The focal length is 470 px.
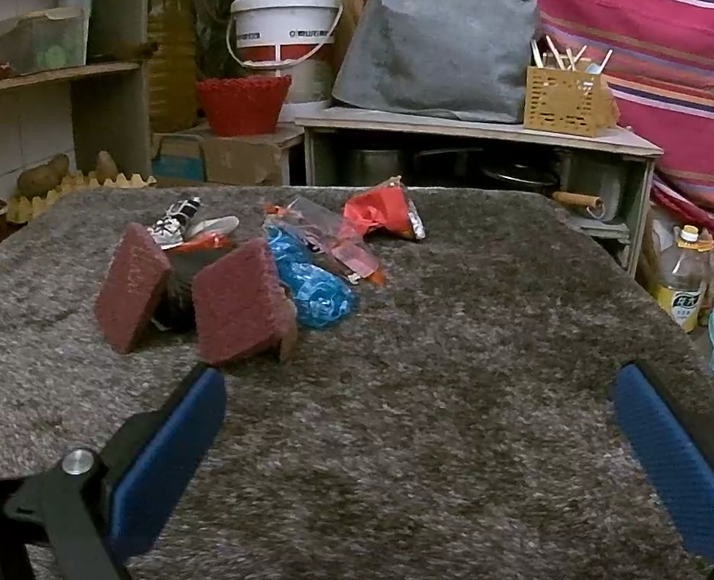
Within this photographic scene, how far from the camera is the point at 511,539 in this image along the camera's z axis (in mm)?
181

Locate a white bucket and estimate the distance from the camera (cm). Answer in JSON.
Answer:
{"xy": [283, 29], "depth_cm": 104.7}

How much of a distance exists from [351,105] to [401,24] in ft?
0.963

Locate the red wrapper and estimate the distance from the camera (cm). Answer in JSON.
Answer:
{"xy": [378, 212], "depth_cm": 47.5}

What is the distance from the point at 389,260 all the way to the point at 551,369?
0.206 meters

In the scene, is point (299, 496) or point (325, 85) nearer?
point (299, 496)

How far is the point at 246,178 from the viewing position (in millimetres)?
930

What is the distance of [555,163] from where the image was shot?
1040mm

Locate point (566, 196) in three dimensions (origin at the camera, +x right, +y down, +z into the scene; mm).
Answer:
(414, -179, 855)

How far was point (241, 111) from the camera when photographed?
3.156ft

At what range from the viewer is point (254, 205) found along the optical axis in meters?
0.585

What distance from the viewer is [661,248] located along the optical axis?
3.790 ft

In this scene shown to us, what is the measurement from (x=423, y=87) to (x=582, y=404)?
0.899m

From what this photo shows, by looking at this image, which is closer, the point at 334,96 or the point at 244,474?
the point at 244,474

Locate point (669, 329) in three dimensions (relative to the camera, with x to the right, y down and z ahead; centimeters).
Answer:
(23.6, 3.8, 30.4)

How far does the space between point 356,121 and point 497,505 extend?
877 mm

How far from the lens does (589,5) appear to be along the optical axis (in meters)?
0.977

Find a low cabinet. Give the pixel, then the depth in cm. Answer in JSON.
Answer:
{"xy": [478, 150], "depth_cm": 103.5}

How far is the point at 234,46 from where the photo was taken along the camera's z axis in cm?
112.8

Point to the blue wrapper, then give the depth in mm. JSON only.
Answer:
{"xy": [313, 289], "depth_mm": 346}

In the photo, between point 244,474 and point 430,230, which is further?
point 430,230
